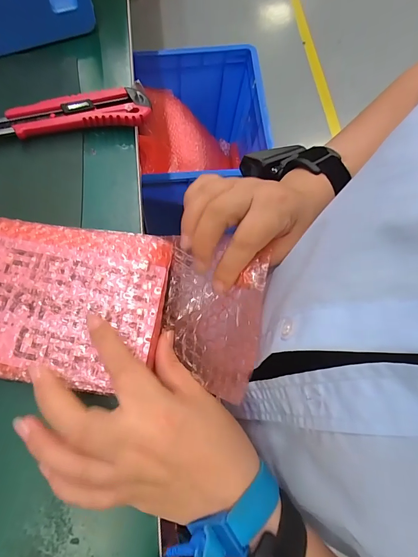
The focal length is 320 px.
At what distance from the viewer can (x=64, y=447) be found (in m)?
0.162

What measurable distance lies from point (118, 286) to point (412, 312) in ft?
0.576

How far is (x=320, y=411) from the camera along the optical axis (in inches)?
6.91

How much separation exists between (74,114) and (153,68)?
0.707 meters

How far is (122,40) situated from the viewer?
0.409 m

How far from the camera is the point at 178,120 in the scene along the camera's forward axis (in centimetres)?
92.4

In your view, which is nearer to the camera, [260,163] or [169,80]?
[260,163]

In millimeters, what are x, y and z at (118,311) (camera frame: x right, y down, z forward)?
(-69, 24, 227)

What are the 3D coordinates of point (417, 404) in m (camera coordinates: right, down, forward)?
(0.083, 0.051, 0.142)

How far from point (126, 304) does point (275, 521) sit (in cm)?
16.1

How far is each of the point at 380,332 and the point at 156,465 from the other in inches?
5.38

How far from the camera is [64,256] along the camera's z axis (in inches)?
9.16

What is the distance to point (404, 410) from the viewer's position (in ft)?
0.471

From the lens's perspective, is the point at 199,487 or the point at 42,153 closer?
the point at 199,487

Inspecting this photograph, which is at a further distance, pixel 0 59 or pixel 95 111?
pixel 0 59

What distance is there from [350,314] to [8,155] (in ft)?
1.008

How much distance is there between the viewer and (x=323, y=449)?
0.568 feet

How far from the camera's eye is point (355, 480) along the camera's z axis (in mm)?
154

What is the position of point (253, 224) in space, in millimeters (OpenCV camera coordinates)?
(28, -37, 223)

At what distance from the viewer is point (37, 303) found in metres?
0.220

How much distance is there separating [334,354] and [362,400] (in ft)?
0.074

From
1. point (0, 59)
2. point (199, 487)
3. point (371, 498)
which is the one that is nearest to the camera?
point (371, 498)

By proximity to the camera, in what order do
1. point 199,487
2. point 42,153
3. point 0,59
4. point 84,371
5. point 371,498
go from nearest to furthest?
point 371,498 → point 199,487 → point 84,371 → point 42,153 → point 0,59
